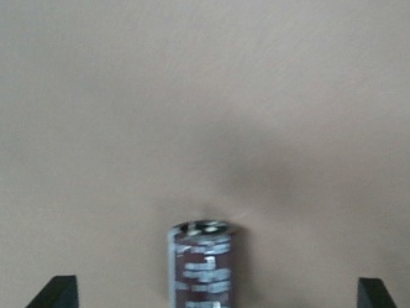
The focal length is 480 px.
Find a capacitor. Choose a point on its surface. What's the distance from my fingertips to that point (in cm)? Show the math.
Where the fingertips would meet: pixel (216, 304), depth ≈ 16.4 cm
Capacitor: pixel (204, 283), depth ≈ 20.0 cm
Forward = object depth - fingertip depth = 20.0 - 16.4 = 3.6 cm
Right of the fingertips ≈ -0.8 cm
Down from the fingertips ≈ 0.5 cm
Total distance = sqrt(forward^2 + right^2 + down^2) = sqrt(3.6^2 + (-0.8)^2 + 0.5^2) = 3.7 cm
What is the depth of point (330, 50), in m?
0.21
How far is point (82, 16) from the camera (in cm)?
23.2
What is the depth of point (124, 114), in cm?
23.0
